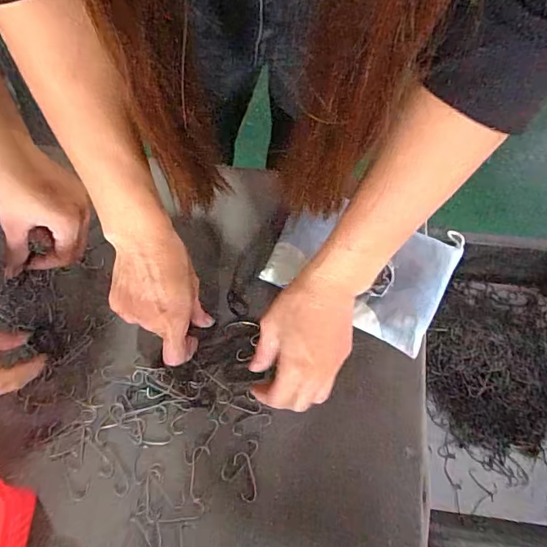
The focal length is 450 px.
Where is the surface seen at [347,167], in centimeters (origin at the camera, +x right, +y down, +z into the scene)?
(5.4, -7.7, 33.5)

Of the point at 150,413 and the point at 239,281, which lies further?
the point at 239,281

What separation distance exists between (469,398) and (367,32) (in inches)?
17.40

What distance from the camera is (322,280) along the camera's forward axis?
0.332m

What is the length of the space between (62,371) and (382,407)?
11.93 inches

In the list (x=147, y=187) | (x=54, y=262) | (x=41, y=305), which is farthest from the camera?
(x=41, y=305)

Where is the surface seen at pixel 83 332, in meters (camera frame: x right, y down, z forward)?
(-0.185, 0.058, 0.435)

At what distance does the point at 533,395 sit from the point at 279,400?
37.3 centimetres

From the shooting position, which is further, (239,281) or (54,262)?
(239,281)

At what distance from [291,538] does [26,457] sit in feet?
0.802

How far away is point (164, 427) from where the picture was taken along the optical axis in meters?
0.410

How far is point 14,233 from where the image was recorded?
38.1cm

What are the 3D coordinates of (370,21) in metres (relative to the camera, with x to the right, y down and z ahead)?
(0.064, -0.166, 0.305)

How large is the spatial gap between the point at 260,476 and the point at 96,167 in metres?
0.292

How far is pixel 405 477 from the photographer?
40.8cm

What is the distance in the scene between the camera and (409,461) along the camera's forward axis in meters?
0.412

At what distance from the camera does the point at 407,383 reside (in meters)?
0.428

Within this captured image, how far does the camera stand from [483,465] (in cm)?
56.9

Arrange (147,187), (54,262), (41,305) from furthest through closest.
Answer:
(41,305) → (54,262) → (147,187)

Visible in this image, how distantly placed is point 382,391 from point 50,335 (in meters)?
0.322

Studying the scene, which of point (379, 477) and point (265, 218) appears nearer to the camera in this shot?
point (379, 477)

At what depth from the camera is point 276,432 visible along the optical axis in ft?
1.359

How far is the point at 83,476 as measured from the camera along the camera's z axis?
0.396m
